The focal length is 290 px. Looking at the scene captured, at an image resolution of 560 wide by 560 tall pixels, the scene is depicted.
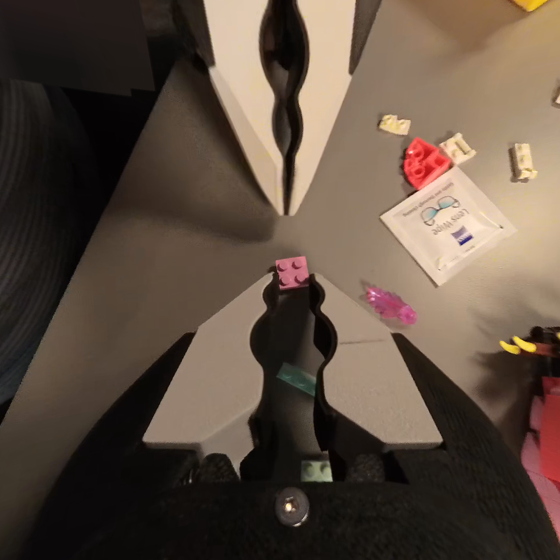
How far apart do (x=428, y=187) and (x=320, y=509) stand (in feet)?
0.57

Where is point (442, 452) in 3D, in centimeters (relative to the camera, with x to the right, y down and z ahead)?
(3.4, 3.7, 5.7)

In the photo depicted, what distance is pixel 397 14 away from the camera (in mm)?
213

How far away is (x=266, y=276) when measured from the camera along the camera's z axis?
12.8 centimetres

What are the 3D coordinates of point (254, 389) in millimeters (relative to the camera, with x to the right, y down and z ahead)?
(-6, 29, 74)

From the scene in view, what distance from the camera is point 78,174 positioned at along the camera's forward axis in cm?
24.4

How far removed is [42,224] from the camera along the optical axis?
0.666ft

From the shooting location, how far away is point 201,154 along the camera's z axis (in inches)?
7.38

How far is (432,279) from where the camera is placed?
0.501 ft

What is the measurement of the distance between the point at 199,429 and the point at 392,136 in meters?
0.19

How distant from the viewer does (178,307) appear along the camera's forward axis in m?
0.16

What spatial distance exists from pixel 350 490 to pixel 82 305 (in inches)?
6.47

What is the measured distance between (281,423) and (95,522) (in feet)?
0.32

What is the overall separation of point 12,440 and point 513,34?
37.7 cm

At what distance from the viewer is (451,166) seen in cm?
17.5

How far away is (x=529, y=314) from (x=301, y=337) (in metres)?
0.12

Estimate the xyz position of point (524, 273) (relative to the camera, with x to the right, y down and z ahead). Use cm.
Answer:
(13.2, -0.2, 15.1)

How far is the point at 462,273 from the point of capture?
0.15 meters
